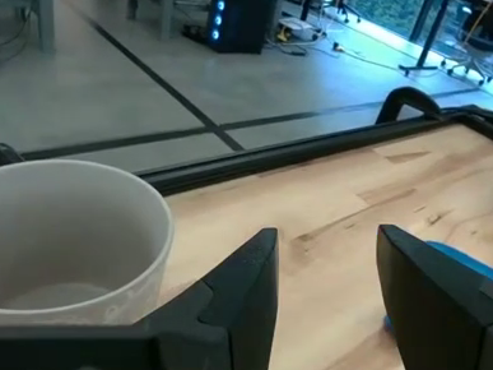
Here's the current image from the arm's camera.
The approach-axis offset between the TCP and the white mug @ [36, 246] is 10.7 centimeters.
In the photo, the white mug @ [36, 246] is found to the left of the gripper.
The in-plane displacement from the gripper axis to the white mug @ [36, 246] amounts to 15.3 centimeters left and 6.3 centimeters down.
